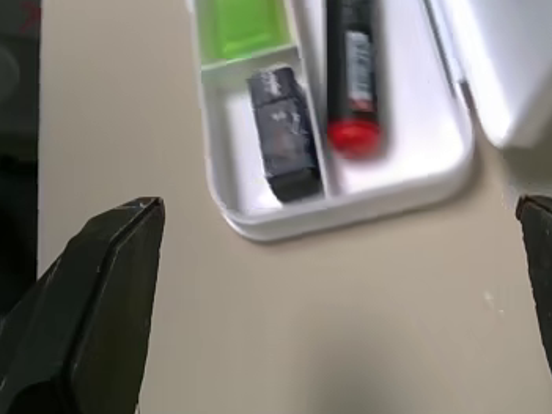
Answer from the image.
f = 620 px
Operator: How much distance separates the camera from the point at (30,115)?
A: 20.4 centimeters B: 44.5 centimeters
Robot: B
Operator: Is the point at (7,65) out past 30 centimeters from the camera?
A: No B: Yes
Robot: B
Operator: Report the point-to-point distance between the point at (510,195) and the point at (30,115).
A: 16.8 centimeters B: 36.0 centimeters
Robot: B
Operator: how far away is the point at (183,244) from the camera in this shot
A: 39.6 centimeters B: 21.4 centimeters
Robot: B
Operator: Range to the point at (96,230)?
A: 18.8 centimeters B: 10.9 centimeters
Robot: B
